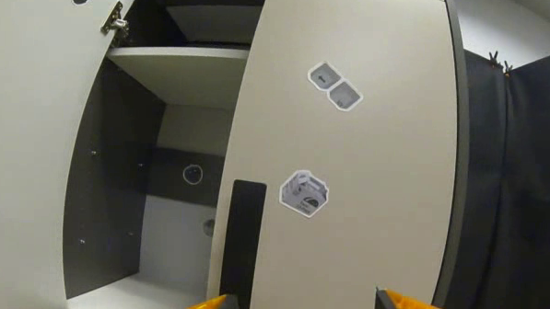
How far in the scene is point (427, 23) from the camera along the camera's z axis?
31.1 cm

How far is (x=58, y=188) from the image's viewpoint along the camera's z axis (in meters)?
0.311

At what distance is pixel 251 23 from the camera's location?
0.519 metres

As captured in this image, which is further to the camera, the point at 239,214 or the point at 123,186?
the point at 123,186

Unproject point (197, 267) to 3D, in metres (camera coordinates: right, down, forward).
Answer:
(-0.161, 0.256, 0.542)

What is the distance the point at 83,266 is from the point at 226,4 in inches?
21.70

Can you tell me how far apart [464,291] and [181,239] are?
3.515 ft

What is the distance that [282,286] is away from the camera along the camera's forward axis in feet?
0.860

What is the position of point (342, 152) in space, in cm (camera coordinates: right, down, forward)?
(6.6, -0.3, 28.4)

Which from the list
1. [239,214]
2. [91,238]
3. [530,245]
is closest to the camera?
[239,214]

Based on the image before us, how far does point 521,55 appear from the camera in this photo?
1.194m

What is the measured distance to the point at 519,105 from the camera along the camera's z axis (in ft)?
3.020

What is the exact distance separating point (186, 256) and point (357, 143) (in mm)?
445

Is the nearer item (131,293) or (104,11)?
(104,11)

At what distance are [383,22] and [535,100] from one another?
1.052 metres

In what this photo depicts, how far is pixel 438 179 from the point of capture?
0.902 feet

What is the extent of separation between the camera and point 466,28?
1.219m

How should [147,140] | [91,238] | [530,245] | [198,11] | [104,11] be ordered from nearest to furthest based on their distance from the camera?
[104,11] → [91,238] → [198,11] → [147,140] → [530,245]

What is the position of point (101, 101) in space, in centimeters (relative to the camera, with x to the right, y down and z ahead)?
(-26.6, -9.3, 38.8)

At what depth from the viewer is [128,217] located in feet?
1.674

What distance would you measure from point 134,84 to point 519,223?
50.14 inches

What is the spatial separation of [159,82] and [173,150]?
170 mm

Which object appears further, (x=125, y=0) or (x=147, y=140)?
(x=147, y=140)
